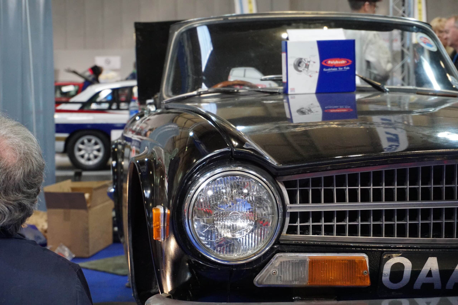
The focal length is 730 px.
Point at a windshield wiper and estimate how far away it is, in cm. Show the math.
Pixel: (364, 79)
Edge pixels: (261, 77), (388, 90)
Apparent span = √((388 − 261)² + (90 − 77)²) = 128 px
Actual span ≈ 38.1 cm
Depth = focal length × actual span / apparent span = 730 × 38.1 / 128 = 217.3 cm
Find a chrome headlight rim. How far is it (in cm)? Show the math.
Pixel: (215, 176)
Edge pixels: (187, 234), (273, 182)
Apparent span = √((273 − 187)² + (234 − 182)²) = 100 px
Actual span ≈ 19.5 cm
Depth = focal length × actual span / apparent span = 730 × 19.5 / 100 = 142.3 cm
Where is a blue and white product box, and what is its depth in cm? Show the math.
Pixel: (318, 66)
Edge pixels: (282, 66), (354, 66)
Apparent span = 354 − 282 = 72 px
Actual span ≈ 20.3 cm
Depth = focal length × actual span / apparent span = 730 × 20.3 / 72 = 205.8 cm
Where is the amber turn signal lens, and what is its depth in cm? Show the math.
Pixel: (338, 271)
Edge pixels: (308, 270), (368, 272)
Apparent span = √((368 − 308)² + (272 − 270)²) = 60 px
Actual span ≈ 11.8 cm
Depth = focal length × actual span / apparent span = 730 × 11.8 / 60 = 143.6 cm
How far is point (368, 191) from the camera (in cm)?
149.1
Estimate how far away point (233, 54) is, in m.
2.223
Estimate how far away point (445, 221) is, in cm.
150.5
